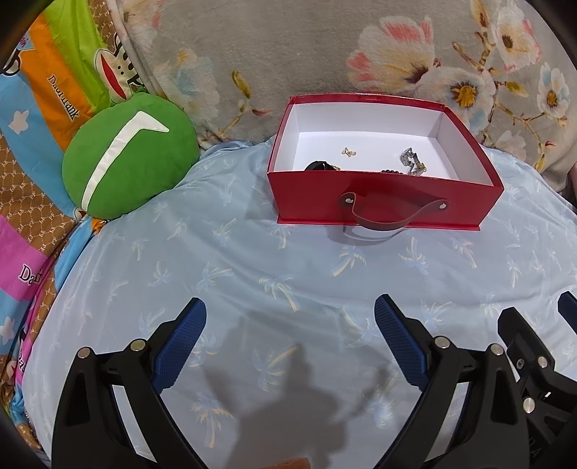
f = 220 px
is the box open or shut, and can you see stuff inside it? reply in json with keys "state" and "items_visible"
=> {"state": "open", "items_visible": true}
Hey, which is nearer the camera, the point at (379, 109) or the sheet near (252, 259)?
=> the sheet near (252, 259)
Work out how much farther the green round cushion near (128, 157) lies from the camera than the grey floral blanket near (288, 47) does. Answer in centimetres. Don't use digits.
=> seven centimetres
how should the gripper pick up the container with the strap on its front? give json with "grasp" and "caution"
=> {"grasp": "hold it by a side wall or the front strap", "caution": "keep it level so the small things inside don't spill out"}
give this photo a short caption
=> robot gripper facing a bed with a box and cushion
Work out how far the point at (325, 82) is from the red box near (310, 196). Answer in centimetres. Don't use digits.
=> twenty-seven centimetres
